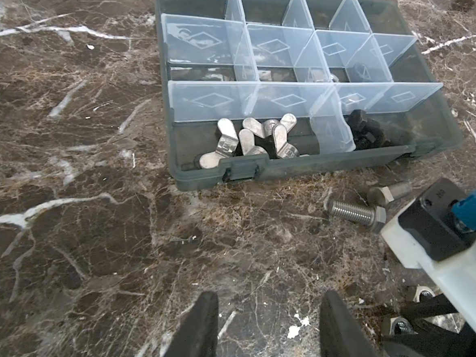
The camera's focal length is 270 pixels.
- How much do the fingers need to go left or right to get in line with the screw located at <372, 216>?
- right 9.8 cm
- how far from the grey translucent plastic organiser box located at <204, 41> are the gripper tips right now
- roughly 22.9 cm
- Determine the axial distance between the fingertips and the screw located at <372, 216>.
- roughly 13.9 cm
